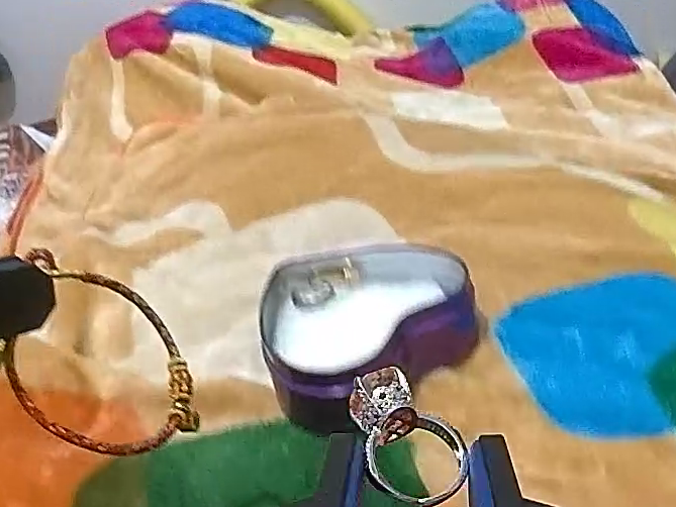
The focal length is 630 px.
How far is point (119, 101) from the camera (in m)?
0.649
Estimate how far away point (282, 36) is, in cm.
77.5
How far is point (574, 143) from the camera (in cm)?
57.0
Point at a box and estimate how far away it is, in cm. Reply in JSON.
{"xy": [377, 332], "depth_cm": 25.4}
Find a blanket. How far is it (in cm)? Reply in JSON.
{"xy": [579, 201], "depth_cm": 35.8}
